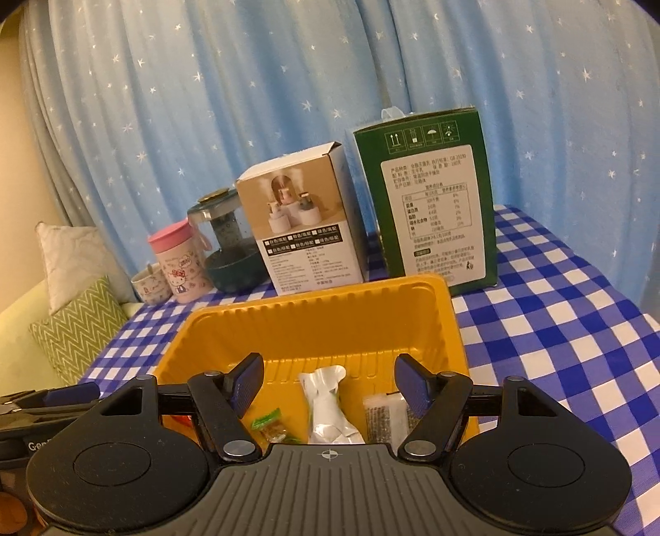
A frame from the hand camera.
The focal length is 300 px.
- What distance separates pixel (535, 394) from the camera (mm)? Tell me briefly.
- That's 72 millimetres.
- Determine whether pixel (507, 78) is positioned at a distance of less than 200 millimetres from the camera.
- No.
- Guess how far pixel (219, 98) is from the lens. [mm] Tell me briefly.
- Somewhere near 619 millimetres.
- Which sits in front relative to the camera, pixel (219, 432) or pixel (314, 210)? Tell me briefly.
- Should be pixel (219, 432).
